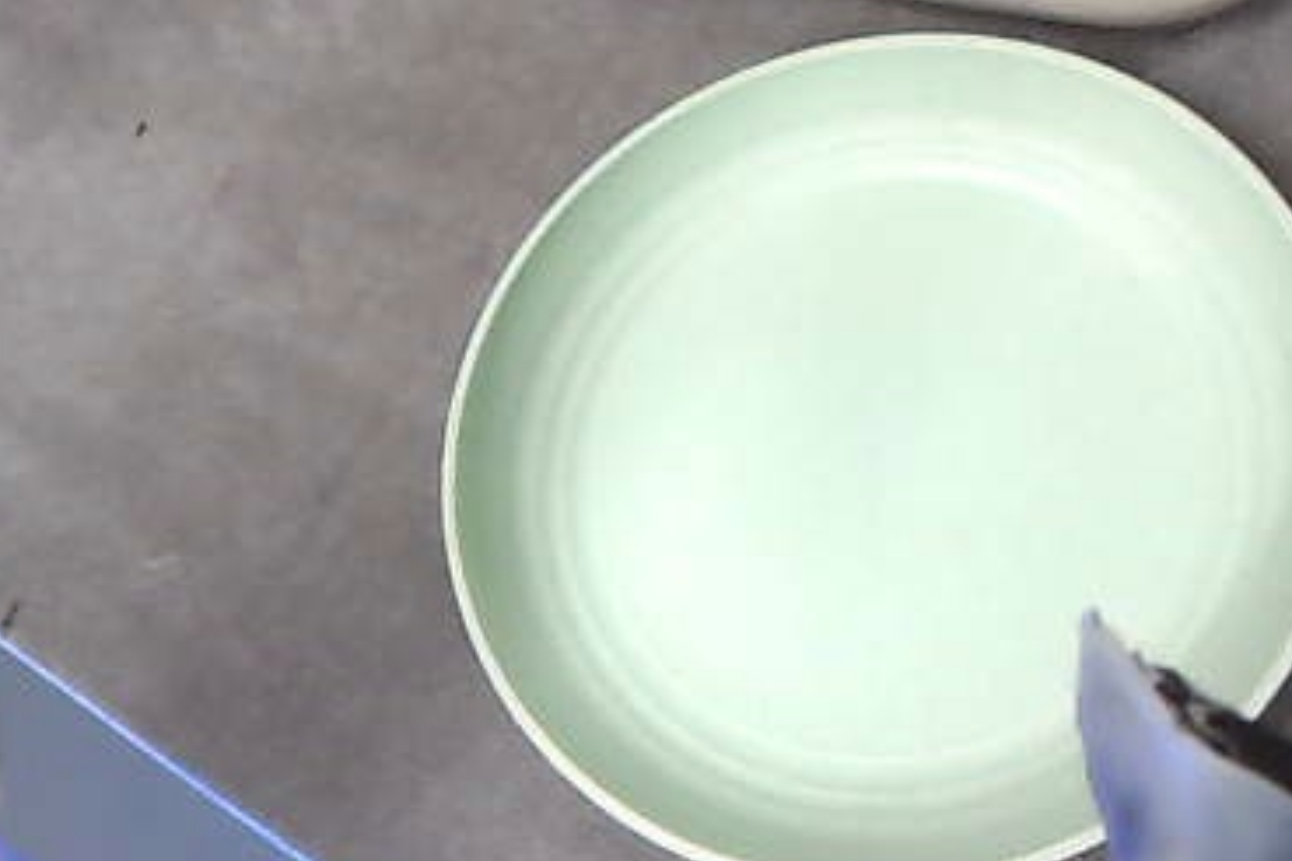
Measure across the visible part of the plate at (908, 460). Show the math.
Actual size ~ 19.9 cm
Edge pixels: (541, 752), (1256, 166)
Size in pixels = sqrt((1256 - 541)**2 + (752 - 166)**2) = 924 px
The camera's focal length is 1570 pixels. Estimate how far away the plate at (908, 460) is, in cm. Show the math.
Depth = focal length * actual size / size in pixels = 1570 * 19.9 / 924 = 33.8 cm
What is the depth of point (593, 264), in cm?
39.8
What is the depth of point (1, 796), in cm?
77.2
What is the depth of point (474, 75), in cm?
45.8
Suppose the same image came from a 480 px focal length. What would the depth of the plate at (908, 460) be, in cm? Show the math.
Depth = focal length * actual size / size in pixels = 480 * 19.9 / 924 = 10.3 cm
